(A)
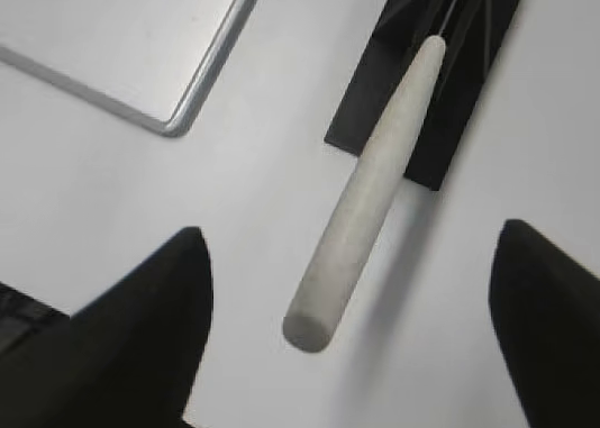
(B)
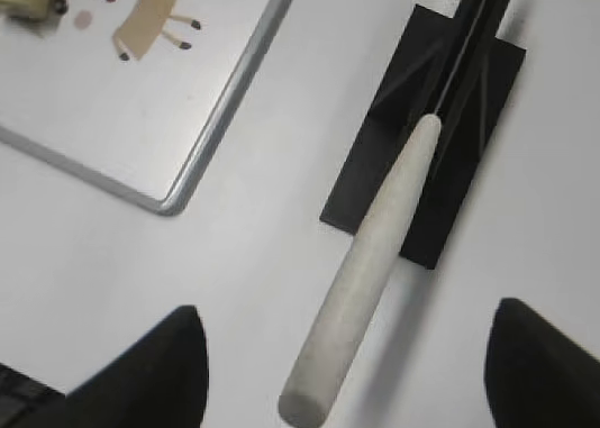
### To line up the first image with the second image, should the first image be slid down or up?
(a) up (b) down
b

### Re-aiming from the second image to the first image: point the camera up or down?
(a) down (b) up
a

